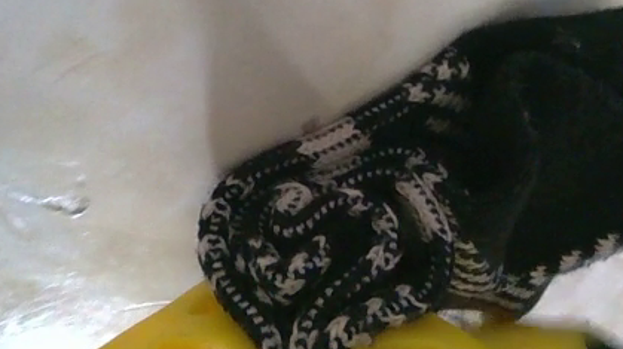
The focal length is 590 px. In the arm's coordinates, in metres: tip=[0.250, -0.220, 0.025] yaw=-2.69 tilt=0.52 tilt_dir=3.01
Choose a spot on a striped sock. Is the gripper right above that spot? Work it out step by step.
Striped sock: pixel (329, 219)
Spot straight below the gripper: (258, 247)
Gap right in the picture ≈ 0.006 m
Gap up in the picture ≈ 0.023 m
Picture right, in the arm's axes = (cos(yaw), sin(yaw)) = (cos(-2.69), sin(-2.69)) = (-0.900, -0.436)
Picture up, in the arm's axes = (-sin(yaw), cos(yaw)) = (0.436, -0.900)
Move = gap right × picture right + gap up × picture up = 0.006 × (-0.900, -0.436) + 0.023 × (0.436, -0.900) = (0.005, -0.023) m
Target = tip + move = (0.250, -0.220) + (0.005, -0.023) = (0.255, -0.243) m
Distance to move = √(0.005² + (-0.023)²) = 0.024 m
Lined up (within 0.02 m)? 0.024 ≥ 0.02, so no
